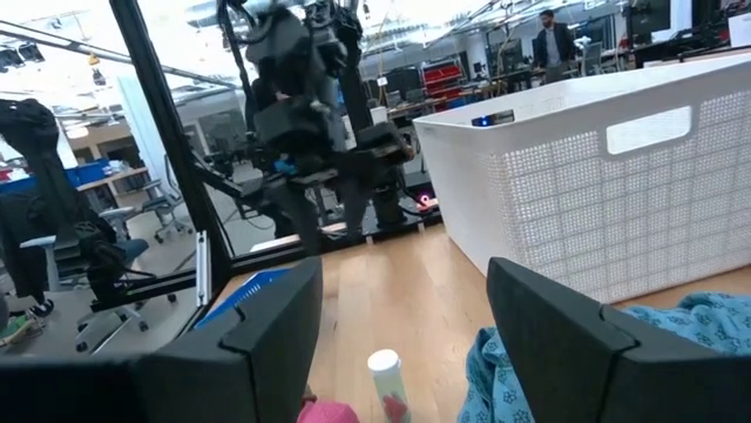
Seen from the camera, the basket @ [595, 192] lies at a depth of thirty-five centimetres.
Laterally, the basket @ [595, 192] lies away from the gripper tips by twenty centimetres to the right.
